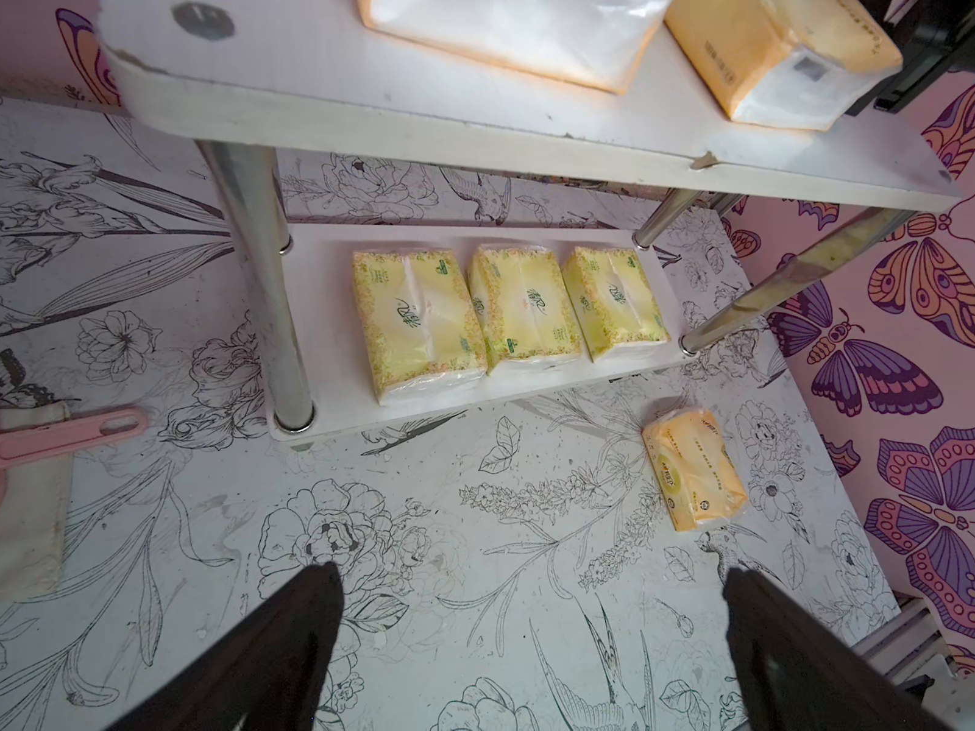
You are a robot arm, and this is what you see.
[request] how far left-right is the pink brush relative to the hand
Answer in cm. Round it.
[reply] 36 to the left
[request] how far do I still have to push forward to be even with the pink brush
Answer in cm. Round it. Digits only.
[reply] 18
